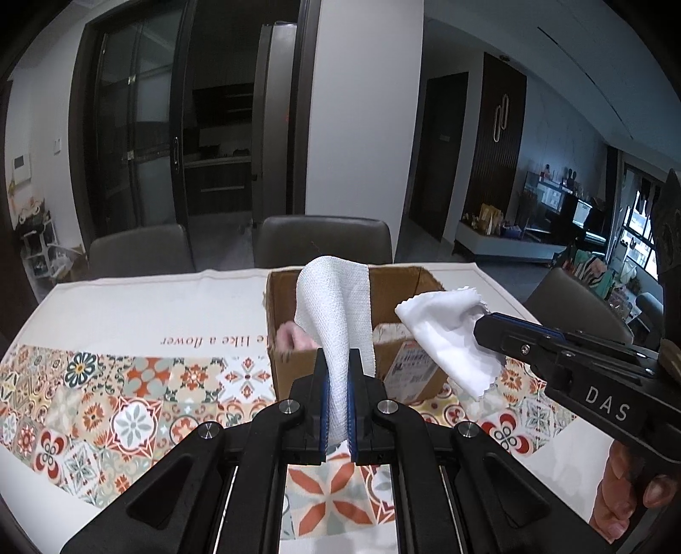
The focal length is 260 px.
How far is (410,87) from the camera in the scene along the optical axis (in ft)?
3.516

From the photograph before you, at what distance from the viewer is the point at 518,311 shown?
22.29 inches

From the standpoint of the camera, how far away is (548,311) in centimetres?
54.9

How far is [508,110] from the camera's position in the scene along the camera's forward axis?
5.774 ft

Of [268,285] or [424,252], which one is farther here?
[424,252]

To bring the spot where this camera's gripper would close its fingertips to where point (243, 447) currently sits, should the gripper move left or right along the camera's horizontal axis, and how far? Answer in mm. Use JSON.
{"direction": "left", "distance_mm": 28}

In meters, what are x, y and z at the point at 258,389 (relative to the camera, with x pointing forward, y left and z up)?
(0.355, 0.118, -0.147)

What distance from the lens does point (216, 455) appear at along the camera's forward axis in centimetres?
5.5

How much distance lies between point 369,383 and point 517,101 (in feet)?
10.389

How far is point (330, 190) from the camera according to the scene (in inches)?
53.42

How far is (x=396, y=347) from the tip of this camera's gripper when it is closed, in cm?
14.1

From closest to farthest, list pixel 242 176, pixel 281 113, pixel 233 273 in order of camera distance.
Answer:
pixel 233 273 < pixel 281 113 < pixel 242 176

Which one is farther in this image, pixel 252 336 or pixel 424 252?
pixel 424 252

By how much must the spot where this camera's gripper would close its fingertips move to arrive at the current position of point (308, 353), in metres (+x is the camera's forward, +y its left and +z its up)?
(0.103, 0.027, -0.023)

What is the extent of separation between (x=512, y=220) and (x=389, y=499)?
317.8 cm

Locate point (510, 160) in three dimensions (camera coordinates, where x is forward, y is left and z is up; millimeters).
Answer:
(2114, -1856, 1397)

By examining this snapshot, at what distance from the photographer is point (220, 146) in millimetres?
2860

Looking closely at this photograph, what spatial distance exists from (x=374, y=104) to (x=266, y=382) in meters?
1.373

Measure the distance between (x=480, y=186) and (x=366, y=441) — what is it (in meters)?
2.869

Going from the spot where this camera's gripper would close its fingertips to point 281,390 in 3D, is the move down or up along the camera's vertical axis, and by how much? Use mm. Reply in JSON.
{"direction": "down", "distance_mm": 72}

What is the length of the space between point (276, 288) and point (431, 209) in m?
3.149

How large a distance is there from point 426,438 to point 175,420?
36.3 cm

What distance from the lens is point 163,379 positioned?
13.23 inches

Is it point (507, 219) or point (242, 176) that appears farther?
point (242, 176)

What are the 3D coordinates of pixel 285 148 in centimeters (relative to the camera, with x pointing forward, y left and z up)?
(128.8, 29.1, 78.6)

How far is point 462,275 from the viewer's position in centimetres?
70.8

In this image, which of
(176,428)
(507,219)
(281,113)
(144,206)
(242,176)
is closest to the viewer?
(176,428)
